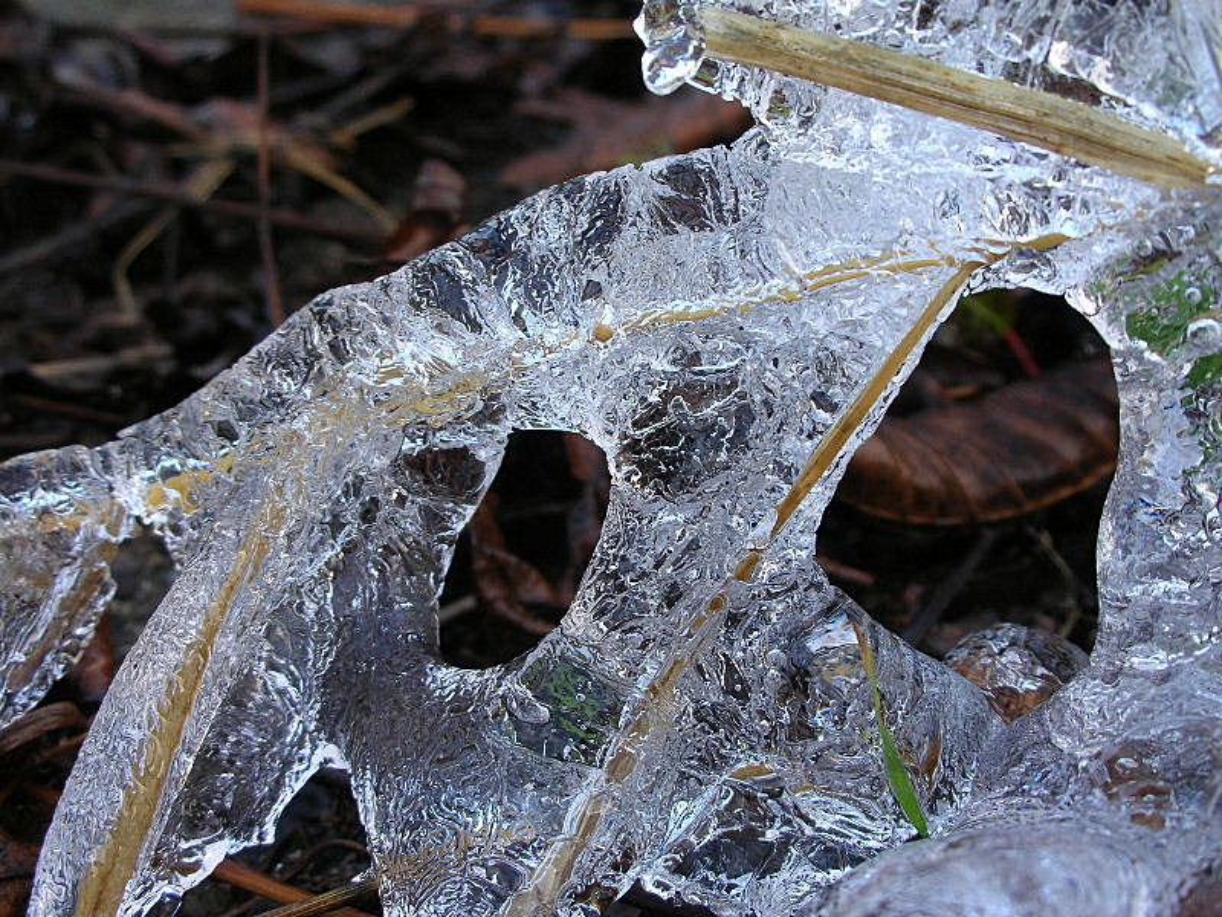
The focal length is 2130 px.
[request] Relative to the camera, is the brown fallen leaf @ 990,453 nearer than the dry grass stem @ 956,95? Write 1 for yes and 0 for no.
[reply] 0
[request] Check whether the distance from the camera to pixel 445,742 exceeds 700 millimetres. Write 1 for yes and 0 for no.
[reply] 0
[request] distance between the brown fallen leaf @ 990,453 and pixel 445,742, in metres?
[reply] I'd say 0.113 metres.
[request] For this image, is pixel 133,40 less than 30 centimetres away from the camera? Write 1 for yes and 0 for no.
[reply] 0
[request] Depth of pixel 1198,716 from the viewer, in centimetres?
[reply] Approximately 26.3 centimetres.
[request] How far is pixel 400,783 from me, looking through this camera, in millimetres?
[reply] It's 288 millimetres away.
